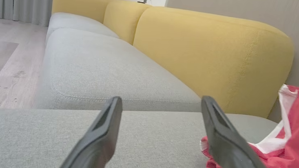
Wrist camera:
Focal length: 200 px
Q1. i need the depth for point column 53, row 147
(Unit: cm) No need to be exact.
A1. 28cm

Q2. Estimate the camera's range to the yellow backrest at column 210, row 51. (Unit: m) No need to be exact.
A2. 0.84m

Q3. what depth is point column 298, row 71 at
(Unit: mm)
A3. 793mm

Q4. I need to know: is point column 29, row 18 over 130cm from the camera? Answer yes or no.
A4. yes

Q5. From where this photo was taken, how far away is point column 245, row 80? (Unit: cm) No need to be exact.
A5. 72cm

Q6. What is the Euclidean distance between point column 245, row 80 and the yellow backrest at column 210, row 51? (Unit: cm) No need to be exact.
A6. 20cm

